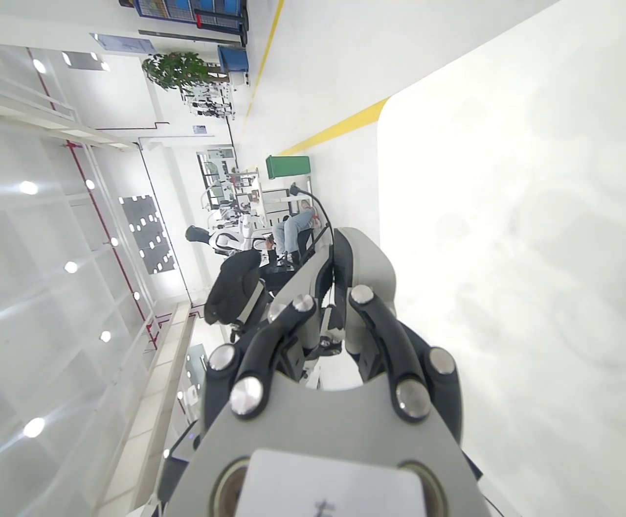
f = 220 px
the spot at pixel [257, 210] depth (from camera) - 2.59 m
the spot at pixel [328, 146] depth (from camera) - 2.10 m
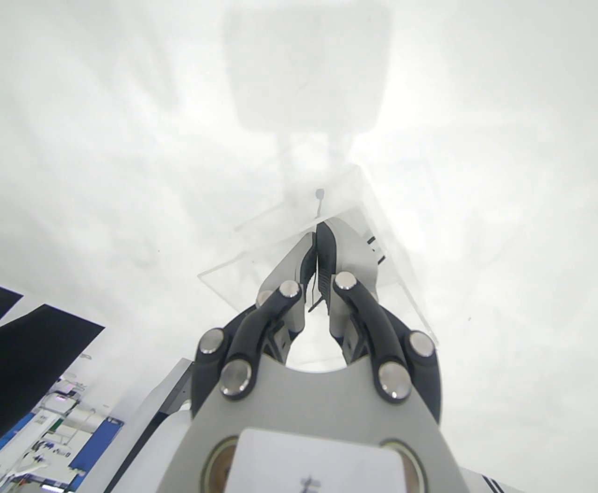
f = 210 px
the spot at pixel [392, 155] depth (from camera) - 0.10 m
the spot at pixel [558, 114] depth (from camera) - 0.08 m
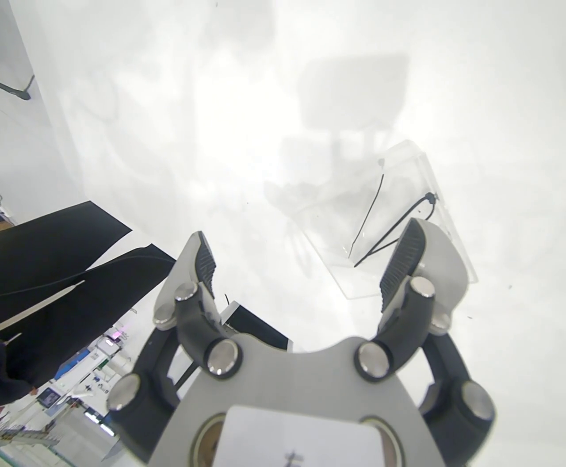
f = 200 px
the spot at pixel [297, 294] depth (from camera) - 0.26 m
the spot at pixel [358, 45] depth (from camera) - 0.12 m
